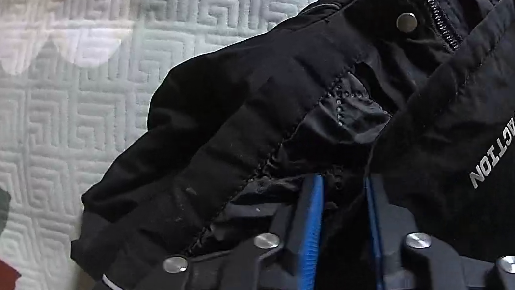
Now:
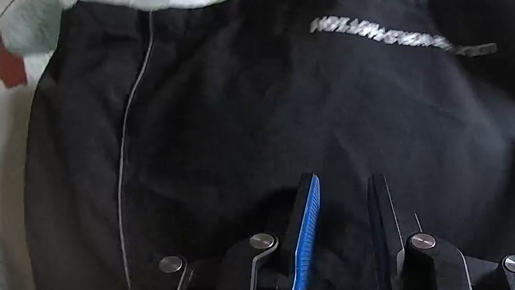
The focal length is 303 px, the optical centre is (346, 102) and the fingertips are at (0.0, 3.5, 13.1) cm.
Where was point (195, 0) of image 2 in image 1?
[95, 37]
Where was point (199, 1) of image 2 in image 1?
[100, 36]
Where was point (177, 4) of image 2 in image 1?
[81, 59]
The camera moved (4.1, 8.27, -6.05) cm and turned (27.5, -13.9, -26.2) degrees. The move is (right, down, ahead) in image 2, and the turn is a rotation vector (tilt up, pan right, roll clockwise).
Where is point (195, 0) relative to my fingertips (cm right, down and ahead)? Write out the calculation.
Match in image 1: (95, 37)
Lens distortion: too large to triangulate
Depth by eye ≈ 28.1 cm
Right of the camera ≈ -16.0 cm
Down from the camera ≈ -10.8 cm
Offset = (right, down, depth) - fingertips = (-16.0, -10.8, 28.1) - (0.0, 3.5, 13.1) = (-16.0, -14.3, 15.0) cm
Is that point where the fingertips would close? no
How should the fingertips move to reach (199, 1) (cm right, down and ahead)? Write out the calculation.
Match in image 1: (100, 36)
Lens distortion: too large to triangulate
Depth by eye ≈ 28.2 cm
Right of the camera ≈ -15.6 cm
Down from the camera ≈ -10.7 cm
Offset = (right, down, depth) - fingertips = (-15.6, -10.7, 28.2) - (0.0, 3.5, 13.1) = (-15.6, -14.2, 15.1) cm
Is that point where the fingertips would close? no
